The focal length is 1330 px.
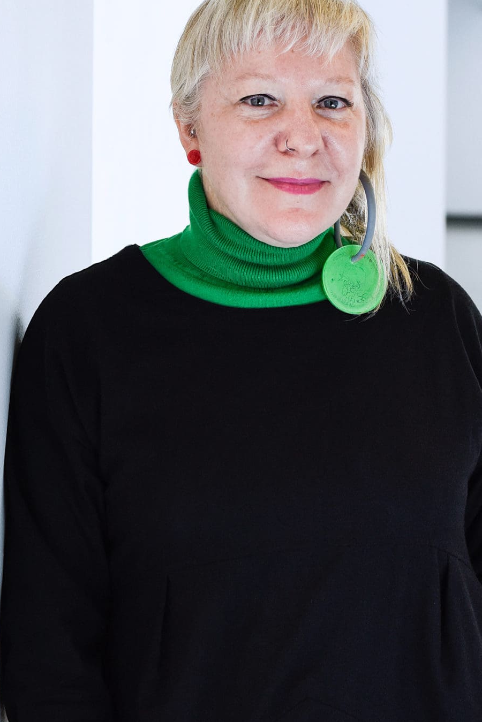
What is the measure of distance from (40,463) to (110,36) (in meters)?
1.53

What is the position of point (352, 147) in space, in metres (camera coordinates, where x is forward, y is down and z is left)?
(1.40, -0.22, -0.12)

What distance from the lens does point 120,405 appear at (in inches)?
51.5

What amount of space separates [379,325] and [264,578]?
12.1 inches

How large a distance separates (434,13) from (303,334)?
2408 millimetres

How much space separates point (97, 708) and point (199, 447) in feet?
0.89

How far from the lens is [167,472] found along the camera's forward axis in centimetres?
130

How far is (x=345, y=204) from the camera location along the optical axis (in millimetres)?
1405

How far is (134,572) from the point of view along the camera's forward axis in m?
1.31

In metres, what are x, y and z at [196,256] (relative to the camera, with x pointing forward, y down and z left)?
(1.39, -0.11, 0.05)

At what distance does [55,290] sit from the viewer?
4.52 ft

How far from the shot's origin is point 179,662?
1283 millimetres

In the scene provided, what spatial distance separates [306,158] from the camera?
1.36 meters

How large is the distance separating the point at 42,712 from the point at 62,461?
241 millimetres

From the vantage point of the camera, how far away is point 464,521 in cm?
146

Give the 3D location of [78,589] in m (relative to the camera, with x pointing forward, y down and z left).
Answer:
(1.31, 0.23, 0.16)

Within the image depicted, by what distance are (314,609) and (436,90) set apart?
2.56 metres

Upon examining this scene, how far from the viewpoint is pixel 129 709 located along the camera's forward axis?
51.3 inches
